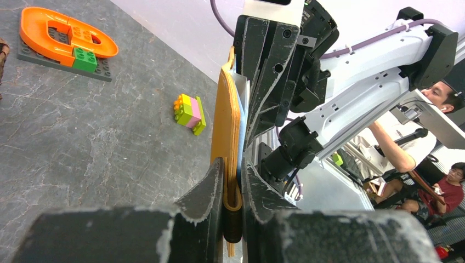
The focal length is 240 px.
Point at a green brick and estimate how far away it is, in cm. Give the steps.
Position in the image: (84, 63)
Opposite edges: (81, 70), (86, 51)
Size in the image = sqrt((86 - 81)**2 + (70 - 51)**2) = 20 px
Actual size ~ 3.3 cm
Depth = focal length * actual size / size in the image = 240 * 3.3 / 20 = 39.6 cm
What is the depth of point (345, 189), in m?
0.839
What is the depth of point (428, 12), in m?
0.635
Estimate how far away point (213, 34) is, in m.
0.716
